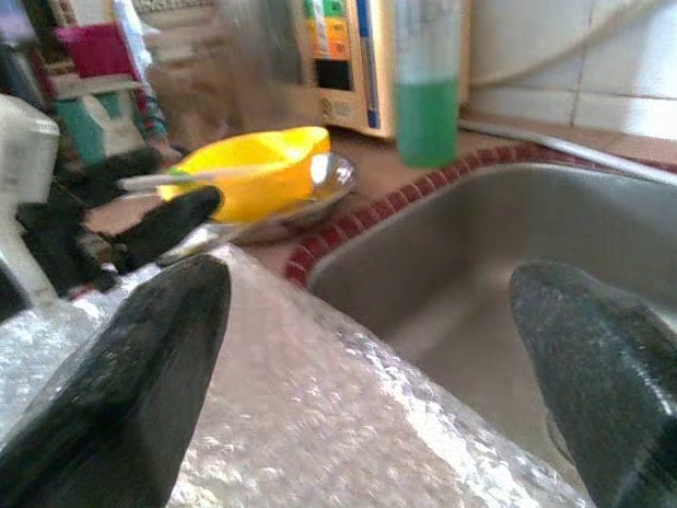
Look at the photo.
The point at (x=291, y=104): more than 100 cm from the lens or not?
no
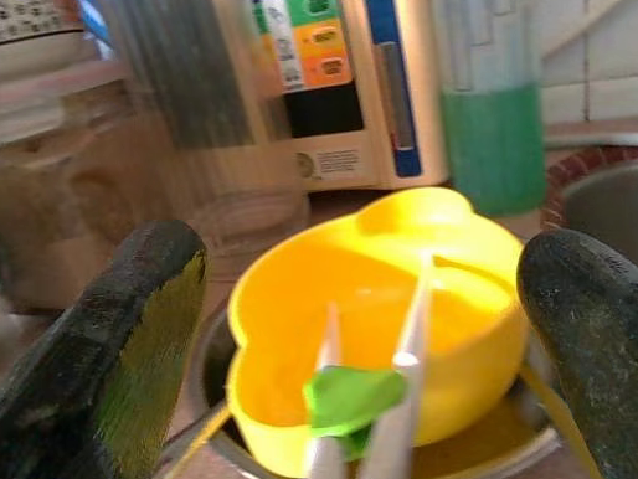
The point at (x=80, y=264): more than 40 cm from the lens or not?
no
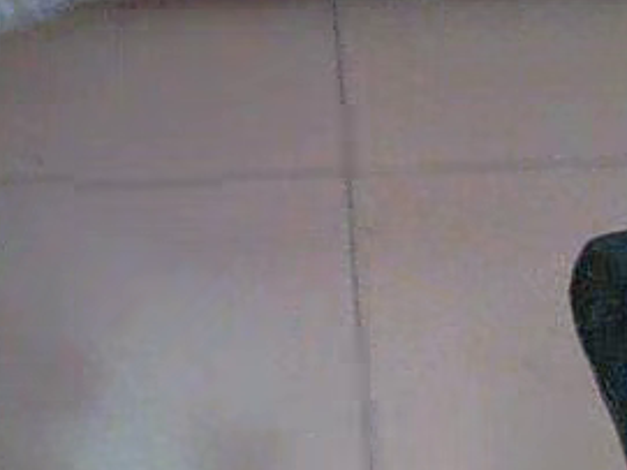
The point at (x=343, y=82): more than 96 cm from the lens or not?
no
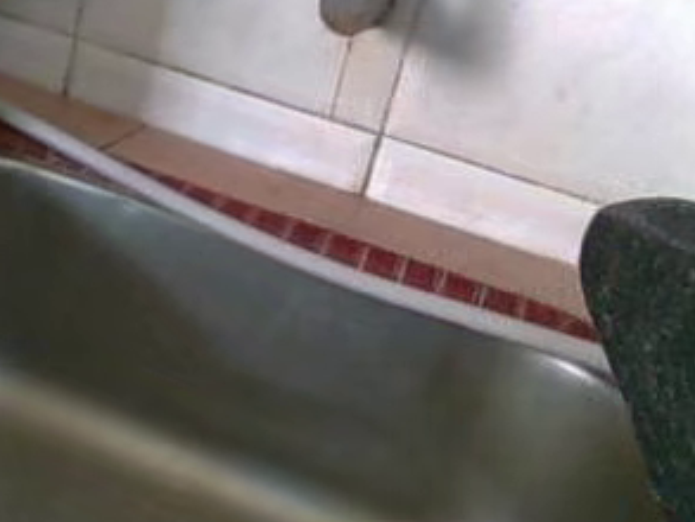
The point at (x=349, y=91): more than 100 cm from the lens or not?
no
